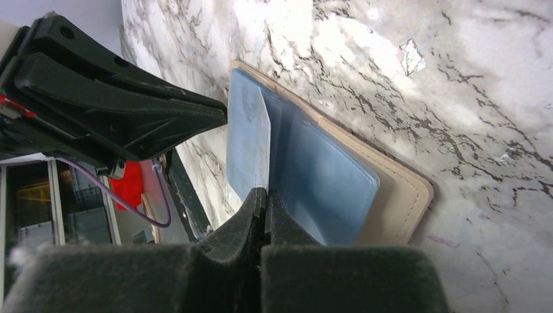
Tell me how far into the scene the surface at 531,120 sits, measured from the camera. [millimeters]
Estimated at 73 mm.
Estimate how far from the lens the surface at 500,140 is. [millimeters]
It's roughly 80 mm from the lens.
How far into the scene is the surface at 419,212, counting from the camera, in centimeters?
10.4 cm from the camera.
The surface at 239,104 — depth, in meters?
Looks like 0.191 m.
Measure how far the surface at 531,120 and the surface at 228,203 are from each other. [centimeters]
Looks like 23.8 cm.
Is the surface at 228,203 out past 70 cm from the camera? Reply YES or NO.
NO
